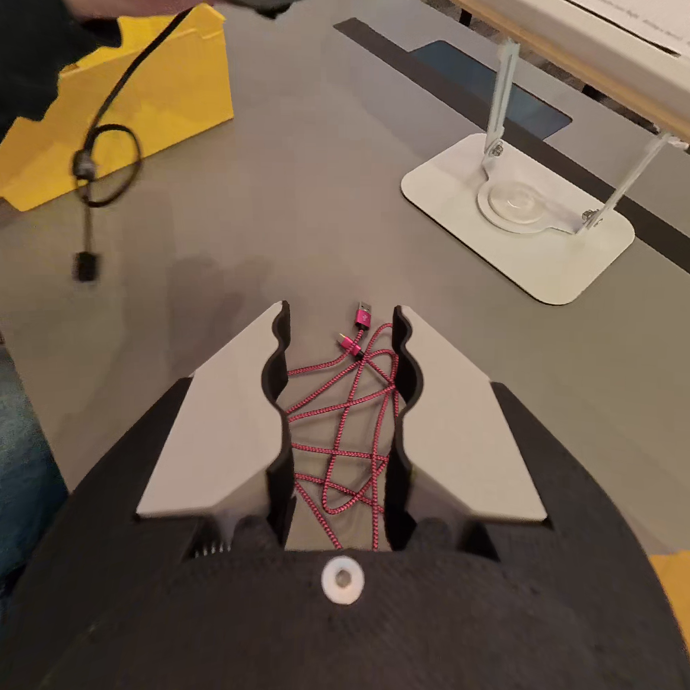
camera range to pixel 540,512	6.3 centimeters.
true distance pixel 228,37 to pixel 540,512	71.9 centimeters.
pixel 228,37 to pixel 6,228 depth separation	17.7 centimeters.
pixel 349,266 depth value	35.2 centimeters.
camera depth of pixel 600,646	4.5 centimeters.
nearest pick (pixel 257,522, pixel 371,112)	Pixel 257,522.
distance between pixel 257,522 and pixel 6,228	46.8 centimeters.
